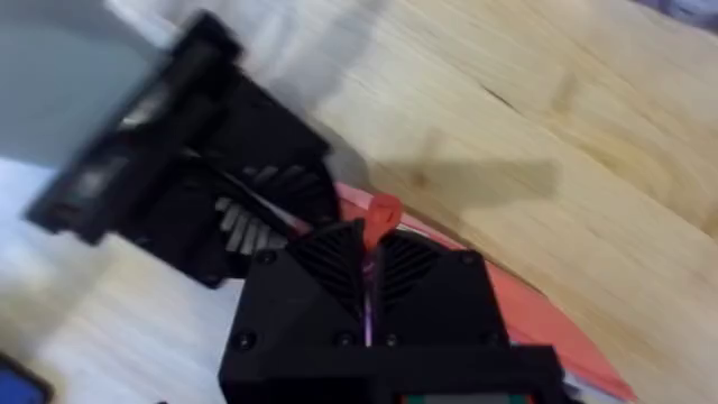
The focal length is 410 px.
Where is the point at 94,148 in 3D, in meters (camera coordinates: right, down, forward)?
(-0.090, -0.016, 0.137)

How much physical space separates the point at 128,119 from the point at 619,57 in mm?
330

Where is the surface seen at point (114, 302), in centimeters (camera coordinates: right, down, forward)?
(-19.5, 8.3, 32.1)

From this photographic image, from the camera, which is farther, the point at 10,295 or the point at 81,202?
the point at 10,295

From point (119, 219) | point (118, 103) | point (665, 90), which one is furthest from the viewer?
point (665, 90)

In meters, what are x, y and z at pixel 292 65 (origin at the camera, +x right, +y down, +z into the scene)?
(-0.055, -0.100, 0.314)

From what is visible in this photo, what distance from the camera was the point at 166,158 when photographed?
0.15 m

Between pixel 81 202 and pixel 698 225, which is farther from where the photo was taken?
pixel 698 225

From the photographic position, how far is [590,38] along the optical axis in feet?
1.01

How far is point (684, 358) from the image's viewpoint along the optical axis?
12.45 inches

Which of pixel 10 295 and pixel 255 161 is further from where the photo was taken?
pixel 10 295

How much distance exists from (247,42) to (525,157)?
230mm

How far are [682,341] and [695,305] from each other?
2.9 centimetres

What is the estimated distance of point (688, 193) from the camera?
311mm

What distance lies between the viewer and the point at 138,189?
0.484ft

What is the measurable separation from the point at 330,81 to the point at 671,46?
0.26 meters

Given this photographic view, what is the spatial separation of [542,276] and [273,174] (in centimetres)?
23.4

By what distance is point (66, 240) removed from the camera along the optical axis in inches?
12.59

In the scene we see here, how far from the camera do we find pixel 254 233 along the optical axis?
0.18m

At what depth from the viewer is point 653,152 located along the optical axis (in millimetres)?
310

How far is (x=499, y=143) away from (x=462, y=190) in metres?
0.04

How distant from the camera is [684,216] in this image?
312 millimetres

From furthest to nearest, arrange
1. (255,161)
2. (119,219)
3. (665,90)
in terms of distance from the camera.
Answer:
(665,90)
(255,161)
(119,219)
